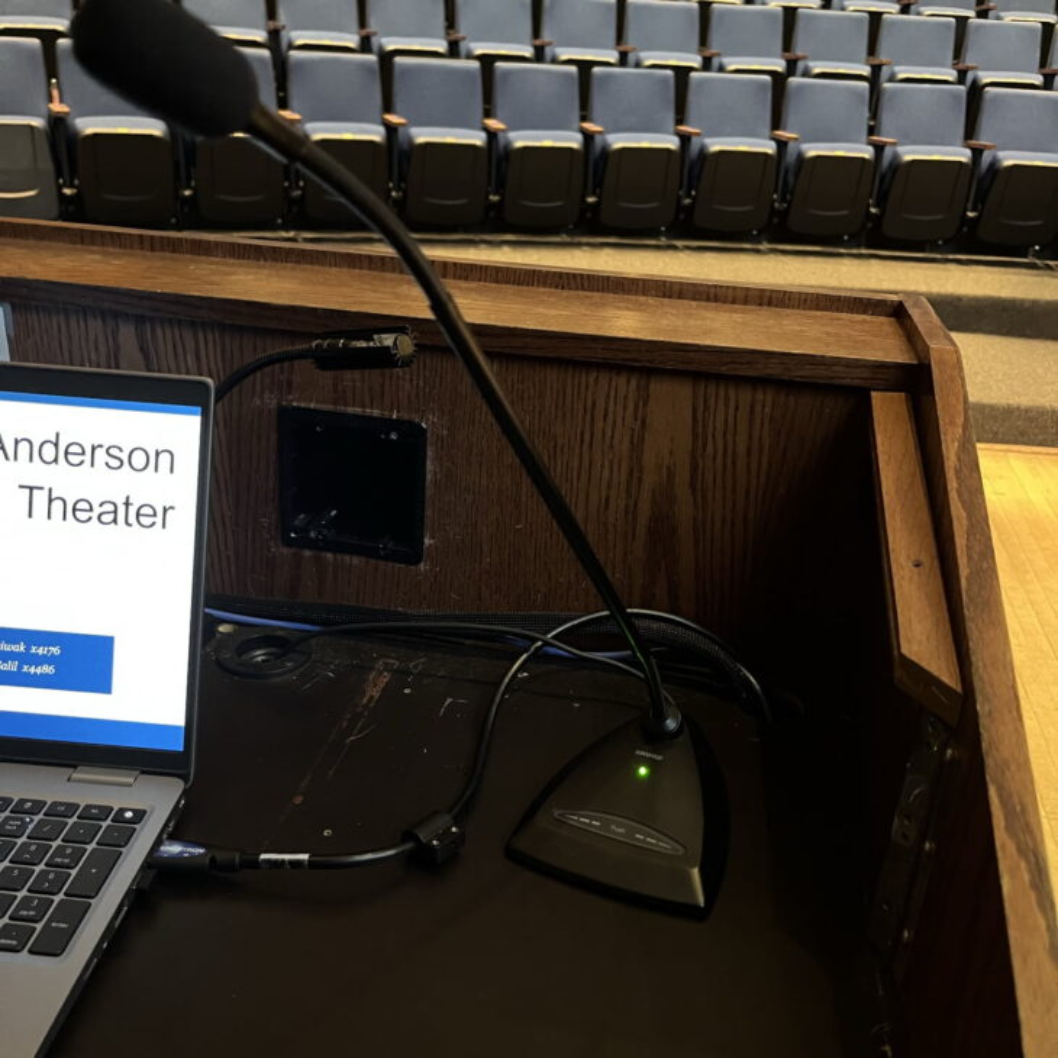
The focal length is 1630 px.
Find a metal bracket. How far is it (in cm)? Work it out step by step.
Pixel: (909, 847)
Edges: (897, 980), (935, 719)
Size in the image = sqrt((935 - 897)^2 + (980 - 719)^2) = 264 px
True size ≈ 13.2 cm
Depth = focal length * true size / size in the image = 1630 * 13.2 / 264 = 81.5 cm
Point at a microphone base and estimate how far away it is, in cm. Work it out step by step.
Pixel: (635, 821)
Edges: (516, 829), (728, 818)
Size in the image = sqrt((728 - 516)^2 + (829 - 818)^2) = 212 px
True size ≈ 11.7 cm
Depth = focal length * true size / size in the image = 1630 * 11.7 / 212 = 90.0 cm
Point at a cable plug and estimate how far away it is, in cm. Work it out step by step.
Pixel: (193, 858)
Edges: (150, 857), (241, 860)
Size in the image = sqrt((241 - 150)^2 + (860 - 857)^2) = 91 px
True size ≈ 4.9 cm
Depth = focal length * true size / size in the image = 1630 * 4.9 / 91 = 87.8 cm
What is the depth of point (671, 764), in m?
0.939
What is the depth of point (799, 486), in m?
1.042
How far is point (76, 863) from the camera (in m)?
0.832
